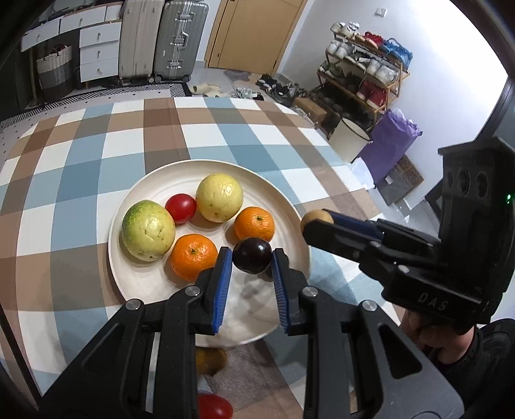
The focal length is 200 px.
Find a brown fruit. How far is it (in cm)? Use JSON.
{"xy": [211, 358], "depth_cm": 11.0}
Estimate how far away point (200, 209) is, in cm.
18.6
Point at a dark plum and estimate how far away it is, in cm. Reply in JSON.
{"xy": [252, 255], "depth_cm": 11.9}
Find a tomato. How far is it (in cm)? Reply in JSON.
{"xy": [180, 209], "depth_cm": 18.0}
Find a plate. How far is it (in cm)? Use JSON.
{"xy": [153, 286], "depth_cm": 14.9}
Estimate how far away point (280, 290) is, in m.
0.09
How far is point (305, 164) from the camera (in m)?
0.34
